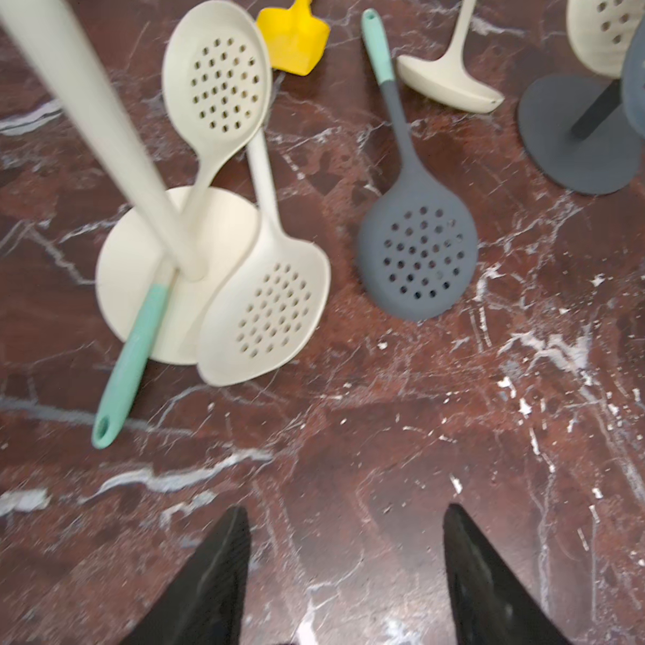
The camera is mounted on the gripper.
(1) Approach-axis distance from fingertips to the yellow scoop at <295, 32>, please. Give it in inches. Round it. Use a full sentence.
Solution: The yellow scoop at <295, 32> lies ahead of the gripper tips, along the gripper axis, by 14 in.
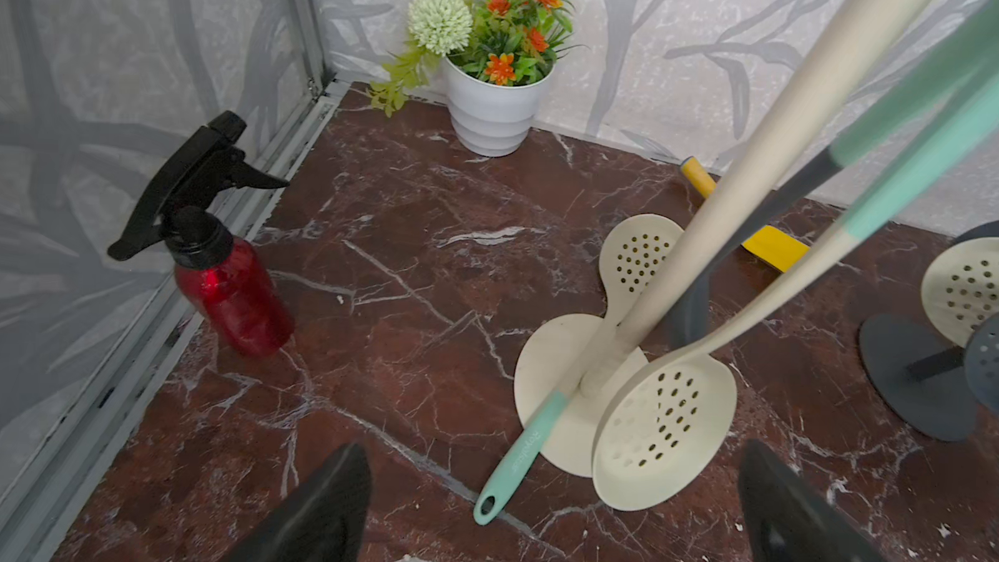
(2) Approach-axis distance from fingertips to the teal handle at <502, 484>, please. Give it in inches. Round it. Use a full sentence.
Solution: The teal handle at <502, 484> lies ahead of the gripper tips, along the gripper axis, by 6 in.
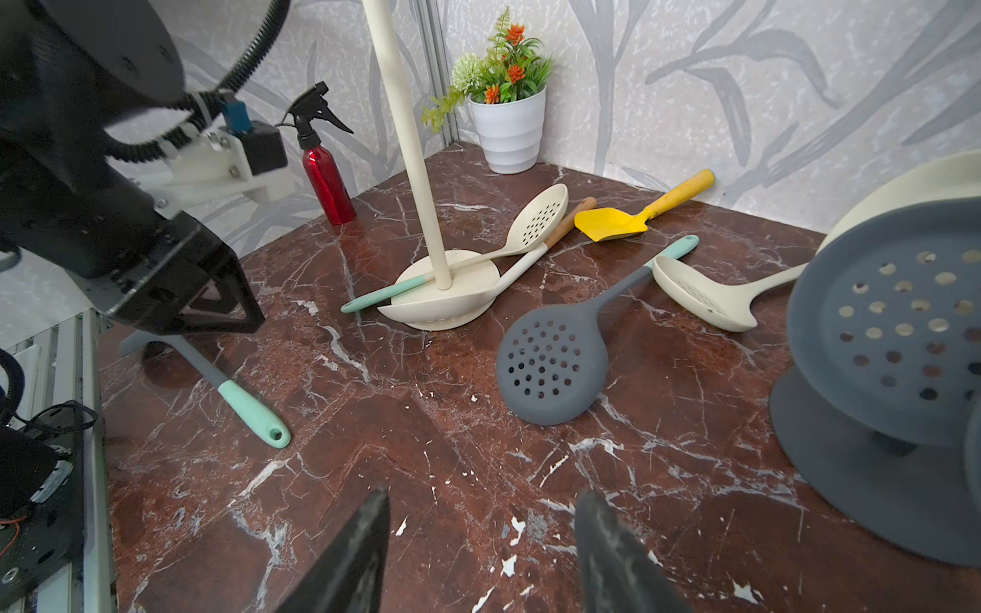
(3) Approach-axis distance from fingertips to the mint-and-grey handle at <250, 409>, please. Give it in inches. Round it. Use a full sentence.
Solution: The mint-and-grey handle at <250, 409> lies ahead of the gripper tips, along the gripper axis, by 8 in.
